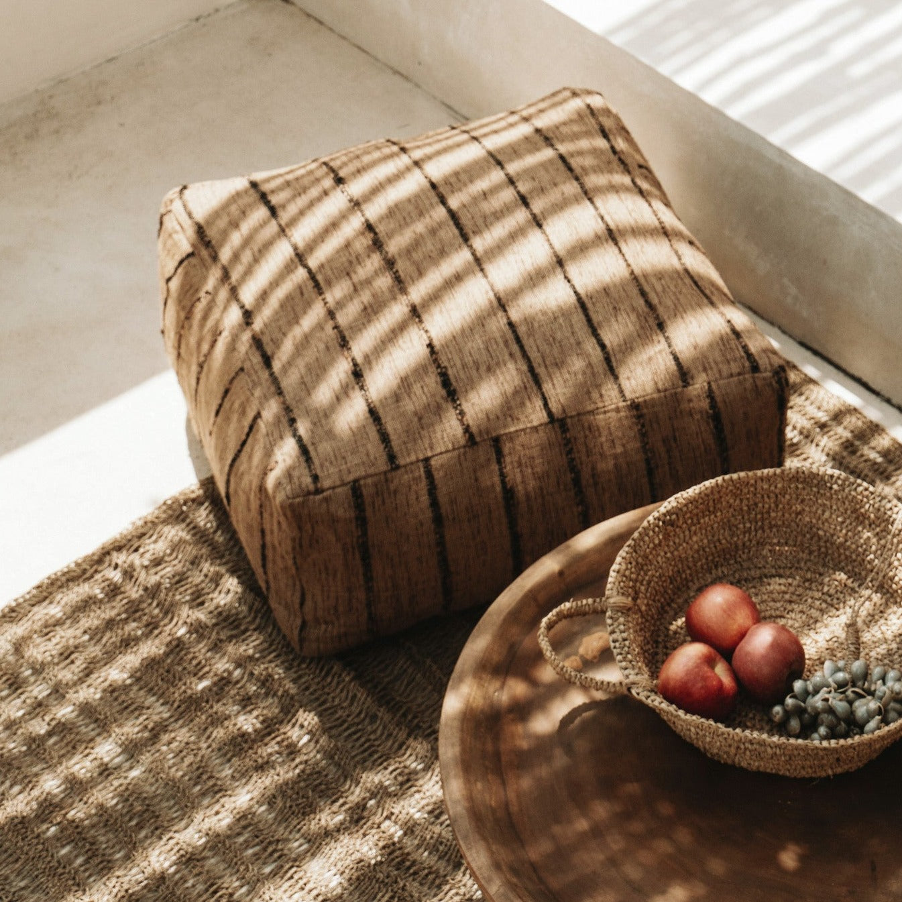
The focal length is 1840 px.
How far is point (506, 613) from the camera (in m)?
1.703
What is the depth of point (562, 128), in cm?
222.1
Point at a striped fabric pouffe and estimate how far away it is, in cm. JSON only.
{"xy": [453, 360], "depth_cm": 194.5}
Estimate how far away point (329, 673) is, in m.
2.070
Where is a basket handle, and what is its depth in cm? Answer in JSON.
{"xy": [556, 658], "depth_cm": 160.9}
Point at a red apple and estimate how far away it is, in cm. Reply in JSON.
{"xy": [768, 661], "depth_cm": 160.8}
